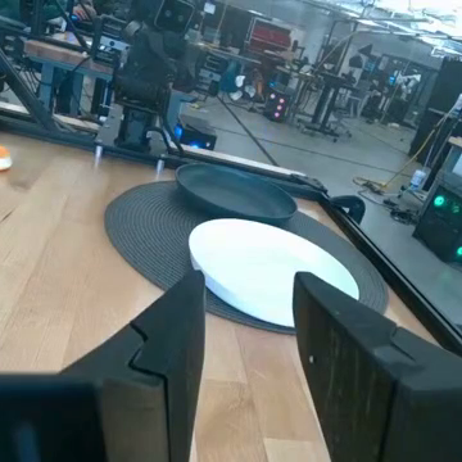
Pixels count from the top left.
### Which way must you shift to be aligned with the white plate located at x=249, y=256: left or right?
right

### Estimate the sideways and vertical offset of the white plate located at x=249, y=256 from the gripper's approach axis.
0.038 m right and 0.149 m down

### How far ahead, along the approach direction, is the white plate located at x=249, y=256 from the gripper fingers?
~0.364 m

